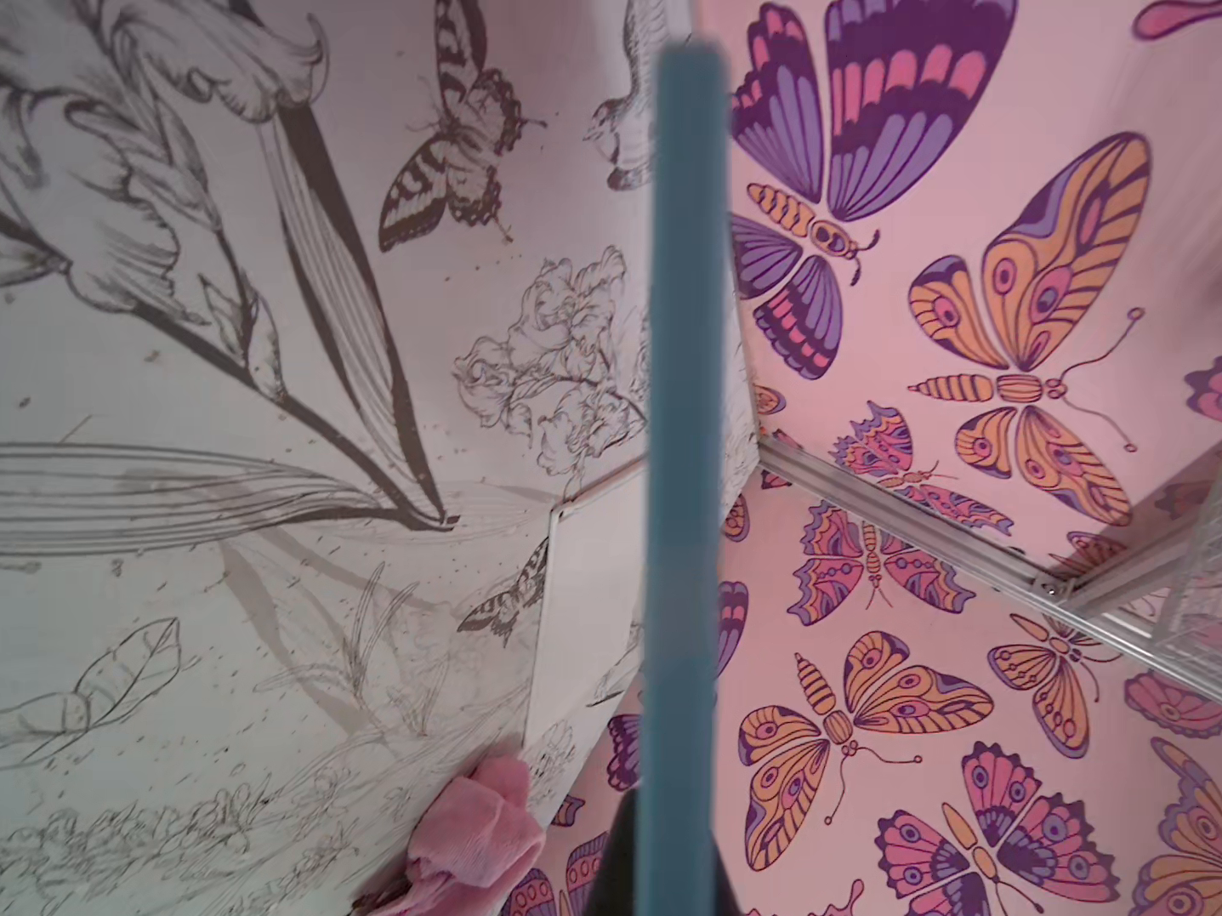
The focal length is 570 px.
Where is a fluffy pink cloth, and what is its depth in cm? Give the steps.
Pixel: (479, 837)
Endpoints: (410, 836), (494, 904)
Size in the image = sqrt((494 - 410)**2 + (904 - 836)**2) = 108 px
True size ~ 8.2 cm
Distance = focal length * true size / size in the image = 570 * 8.2 / 108 = 43.3 cm
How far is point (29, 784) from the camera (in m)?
0.193
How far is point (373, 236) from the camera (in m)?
0.209
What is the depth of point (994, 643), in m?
0.670
